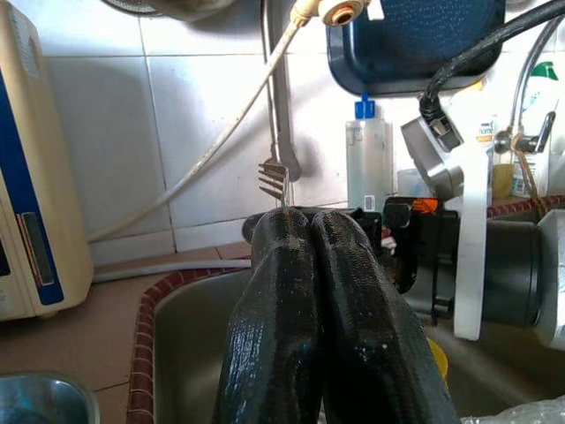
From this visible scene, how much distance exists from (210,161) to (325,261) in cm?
47.4

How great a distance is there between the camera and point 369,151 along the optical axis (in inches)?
21.45

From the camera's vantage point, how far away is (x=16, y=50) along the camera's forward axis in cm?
29.0

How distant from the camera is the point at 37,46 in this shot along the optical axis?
0.35 m

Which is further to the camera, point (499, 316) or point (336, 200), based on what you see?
point (336, 200)

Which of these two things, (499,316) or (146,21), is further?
(146,21)

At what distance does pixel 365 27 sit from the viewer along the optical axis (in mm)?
517

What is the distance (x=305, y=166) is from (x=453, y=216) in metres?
0.43

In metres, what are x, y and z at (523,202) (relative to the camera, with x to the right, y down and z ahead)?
(0.448, -0.016, 0.653)

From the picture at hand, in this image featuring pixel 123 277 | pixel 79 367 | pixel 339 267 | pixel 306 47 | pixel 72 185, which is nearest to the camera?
pixel 339 267

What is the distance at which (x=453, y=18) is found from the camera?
52.4cm

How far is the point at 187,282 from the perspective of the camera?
451mm

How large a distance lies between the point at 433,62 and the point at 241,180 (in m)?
0.35

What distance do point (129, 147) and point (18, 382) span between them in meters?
0.33

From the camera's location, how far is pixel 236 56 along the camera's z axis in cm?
51.6

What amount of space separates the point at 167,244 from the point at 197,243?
0.04 m

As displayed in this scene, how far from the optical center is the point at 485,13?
0.53 metres

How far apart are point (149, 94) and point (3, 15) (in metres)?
0.21

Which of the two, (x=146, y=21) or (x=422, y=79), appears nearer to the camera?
(x=146, y=21)

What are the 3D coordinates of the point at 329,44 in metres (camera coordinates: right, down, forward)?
(0.072, -0.263, 0.554)

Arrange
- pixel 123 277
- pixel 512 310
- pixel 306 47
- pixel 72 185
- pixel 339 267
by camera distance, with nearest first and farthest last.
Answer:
pixel 339 267 → pixel 512 310 → pixel 72 185 → pixel 123 277 → pixel 306 47

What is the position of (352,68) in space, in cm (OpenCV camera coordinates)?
(10.6, -21.9, 54.0)

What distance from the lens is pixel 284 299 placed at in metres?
0.06
